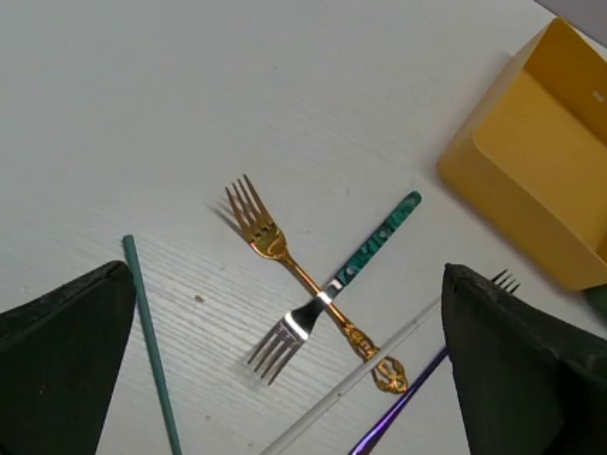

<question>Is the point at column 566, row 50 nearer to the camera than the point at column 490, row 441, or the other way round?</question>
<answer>The point at column 490, row 441, it seems.</answer>
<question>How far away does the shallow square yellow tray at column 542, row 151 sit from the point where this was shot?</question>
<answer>21.9 inches, roughly.</answer>
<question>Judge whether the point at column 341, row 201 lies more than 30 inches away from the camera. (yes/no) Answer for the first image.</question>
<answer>No.</answer>
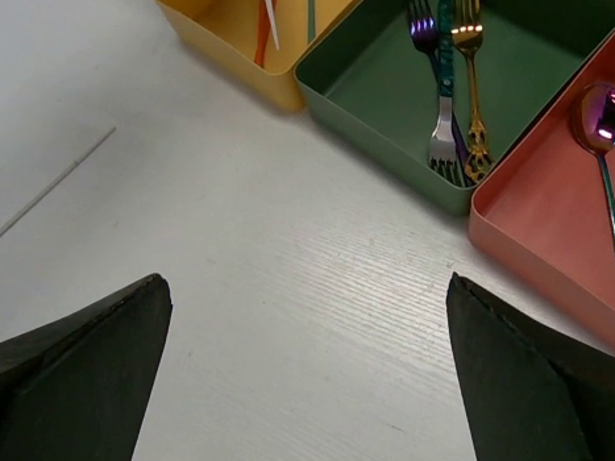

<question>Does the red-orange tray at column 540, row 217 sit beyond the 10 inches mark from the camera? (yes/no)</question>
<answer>Yes.</answer>
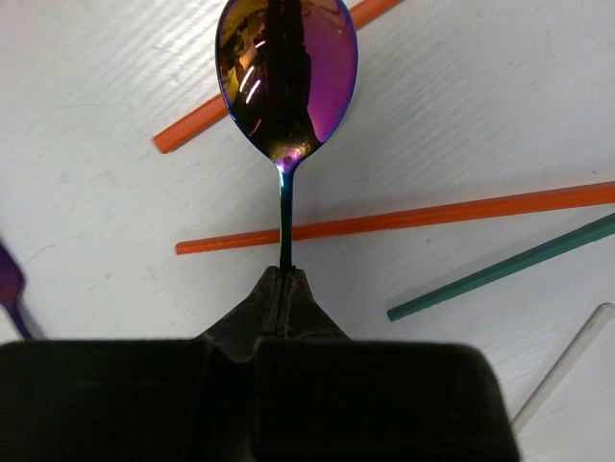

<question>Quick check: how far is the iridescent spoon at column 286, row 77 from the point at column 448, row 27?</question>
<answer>2.2 inches or so.</answer>
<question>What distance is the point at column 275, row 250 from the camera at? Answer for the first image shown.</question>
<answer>Estimated at 16.6 inches.</answer>
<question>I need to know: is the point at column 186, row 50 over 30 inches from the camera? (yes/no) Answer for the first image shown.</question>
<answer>No.</answer>
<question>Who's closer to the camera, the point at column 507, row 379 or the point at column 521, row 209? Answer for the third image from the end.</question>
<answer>The closer one is the point at column 507, row 379.</answer>
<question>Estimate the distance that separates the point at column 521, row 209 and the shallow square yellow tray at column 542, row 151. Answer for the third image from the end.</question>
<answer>roughly 4.7 inches</answer>
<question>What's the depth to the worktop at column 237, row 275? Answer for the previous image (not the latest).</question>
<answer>Approximately 17.1 inches.</answer>
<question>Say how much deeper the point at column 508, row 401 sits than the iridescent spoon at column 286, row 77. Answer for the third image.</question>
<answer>The gap is 3.3 inches.</answer>
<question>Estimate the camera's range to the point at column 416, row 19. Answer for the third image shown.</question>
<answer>Its depth is about 4.7 inches.</answer>
